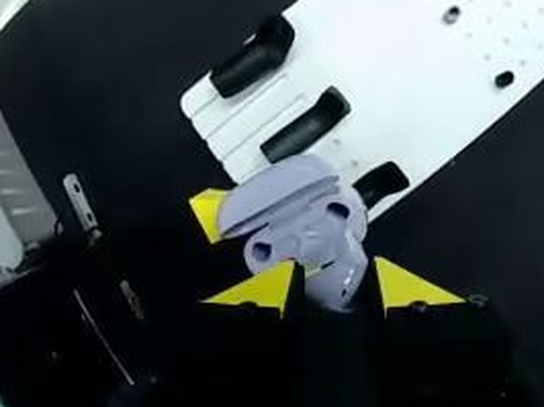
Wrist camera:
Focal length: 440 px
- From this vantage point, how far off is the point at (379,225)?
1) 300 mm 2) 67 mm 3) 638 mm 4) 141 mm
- 1) 300 mm
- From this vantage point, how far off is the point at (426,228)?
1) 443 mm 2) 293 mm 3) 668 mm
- 2) 293 mm
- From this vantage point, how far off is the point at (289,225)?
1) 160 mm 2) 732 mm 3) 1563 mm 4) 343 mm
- 1) 160 mm
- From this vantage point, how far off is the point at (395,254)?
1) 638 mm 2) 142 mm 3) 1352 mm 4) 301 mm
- 4) 301 mm
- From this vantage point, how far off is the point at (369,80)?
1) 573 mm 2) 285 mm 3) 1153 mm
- 2) 285 mm
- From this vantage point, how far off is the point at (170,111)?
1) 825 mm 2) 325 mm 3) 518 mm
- 2) 325 mm
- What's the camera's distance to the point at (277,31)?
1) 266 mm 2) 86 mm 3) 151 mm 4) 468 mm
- 1) 266 mm
